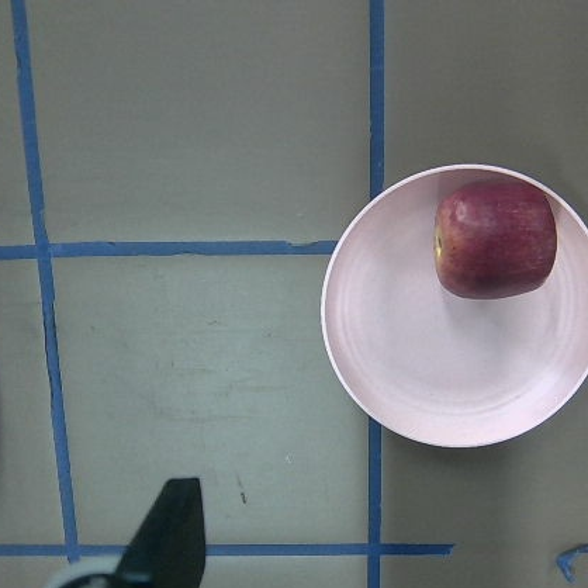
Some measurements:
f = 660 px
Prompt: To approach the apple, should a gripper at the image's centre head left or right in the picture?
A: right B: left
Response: A

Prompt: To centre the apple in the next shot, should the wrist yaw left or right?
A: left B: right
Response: B

